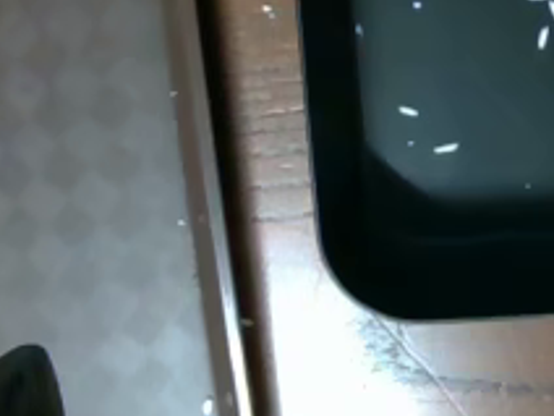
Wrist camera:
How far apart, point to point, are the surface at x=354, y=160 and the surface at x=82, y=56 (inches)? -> 4
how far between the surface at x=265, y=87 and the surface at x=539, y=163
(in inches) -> 3
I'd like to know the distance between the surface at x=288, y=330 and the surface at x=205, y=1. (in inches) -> 4
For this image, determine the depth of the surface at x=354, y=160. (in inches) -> 10
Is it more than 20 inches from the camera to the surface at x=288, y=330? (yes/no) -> No
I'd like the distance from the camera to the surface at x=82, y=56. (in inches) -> 10
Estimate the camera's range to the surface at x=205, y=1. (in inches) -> 10
